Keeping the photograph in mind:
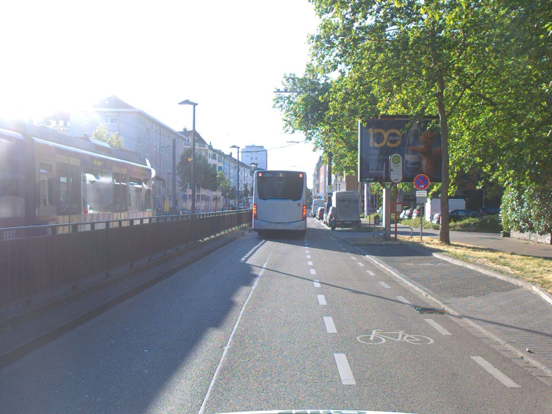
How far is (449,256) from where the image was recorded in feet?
52.4

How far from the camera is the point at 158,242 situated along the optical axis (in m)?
13.2

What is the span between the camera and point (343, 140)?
182 feet

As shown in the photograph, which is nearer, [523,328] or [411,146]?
[523,328]

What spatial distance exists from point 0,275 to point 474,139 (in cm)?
2220

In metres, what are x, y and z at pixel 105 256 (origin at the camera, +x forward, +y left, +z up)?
(9.59, 2.90, -0.80)

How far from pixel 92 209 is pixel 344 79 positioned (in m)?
10.9

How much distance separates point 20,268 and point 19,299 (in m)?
0.34

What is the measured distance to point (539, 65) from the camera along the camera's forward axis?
46.2ft

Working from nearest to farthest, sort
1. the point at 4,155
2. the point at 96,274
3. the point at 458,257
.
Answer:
the point at 96,274, the point at 4,155, the point at 458,257

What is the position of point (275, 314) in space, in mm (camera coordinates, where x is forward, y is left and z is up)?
(7934, 11, -1456)

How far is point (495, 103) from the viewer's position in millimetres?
25262

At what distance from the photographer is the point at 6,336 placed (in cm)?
589

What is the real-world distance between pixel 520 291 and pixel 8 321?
8267 millimetres

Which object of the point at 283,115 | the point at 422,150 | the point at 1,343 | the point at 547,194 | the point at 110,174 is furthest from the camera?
the point at 283,115

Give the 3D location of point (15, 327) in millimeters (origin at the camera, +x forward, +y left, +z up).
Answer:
(6273, 2890, -1278)

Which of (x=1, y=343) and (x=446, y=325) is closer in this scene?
(x=1, y=343)

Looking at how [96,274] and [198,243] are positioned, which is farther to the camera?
[198,243]

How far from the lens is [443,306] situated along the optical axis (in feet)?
28.8

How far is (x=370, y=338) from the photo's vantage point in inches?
258

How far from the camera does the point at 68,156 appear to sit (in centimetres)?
1455

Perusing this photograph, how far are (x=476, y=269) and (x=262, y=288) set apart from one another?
5790mm

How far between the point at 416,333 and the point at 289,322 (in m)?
1.66
